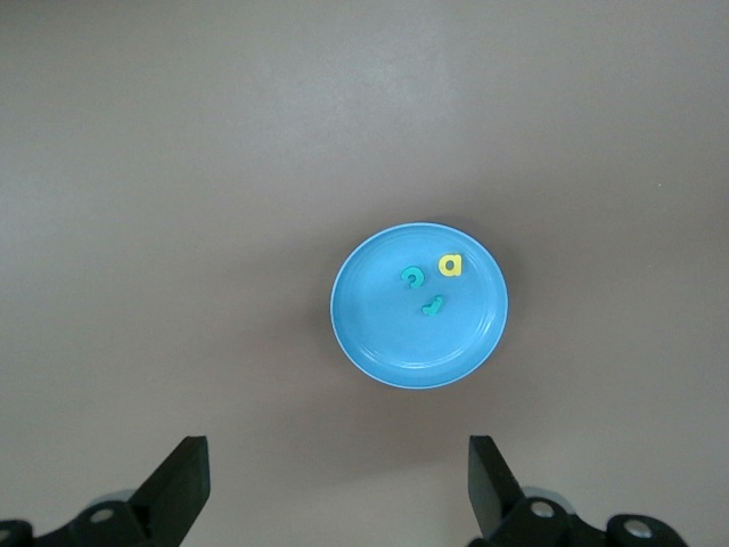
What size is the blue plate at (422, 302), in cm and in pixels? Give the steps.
Real size ≈ 19.6 cm
Edge pixels: (330, 305), (507, 305)
Size in pixels = 507 - 330 = 177 px
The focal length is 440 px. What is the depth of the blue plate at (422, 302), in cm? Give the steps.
Distance from the camera = focal length × real size / size in pixels = 440 × 19.6 / 177 = 48.7 cm
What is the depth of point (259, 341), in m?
0.531
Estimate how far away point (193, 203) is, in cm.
48.7
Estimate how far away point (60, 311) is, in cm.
52.5
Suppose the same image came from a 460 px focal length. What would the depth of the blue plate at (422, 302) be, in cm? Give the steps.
Distance from the camera = focal length × real size / size in pixels = 460 × 19.6 / 177 = 50.9 cm
